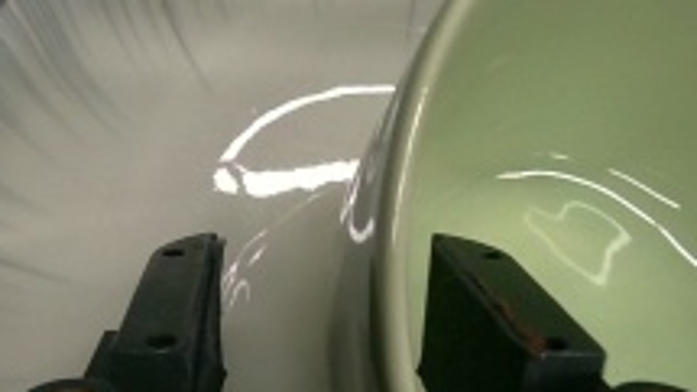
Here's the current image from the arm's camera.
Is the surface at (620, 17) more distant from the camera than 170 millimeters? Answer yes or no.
No.

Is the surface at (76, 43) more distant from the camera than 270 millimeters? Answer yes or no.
No.

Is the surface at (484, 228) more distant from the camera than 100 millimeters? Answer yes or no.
Yes.

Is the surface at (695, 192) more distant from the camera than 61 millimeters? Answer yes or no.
Yes.

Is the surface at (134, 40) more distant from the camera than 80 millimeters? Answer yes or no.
Yes.

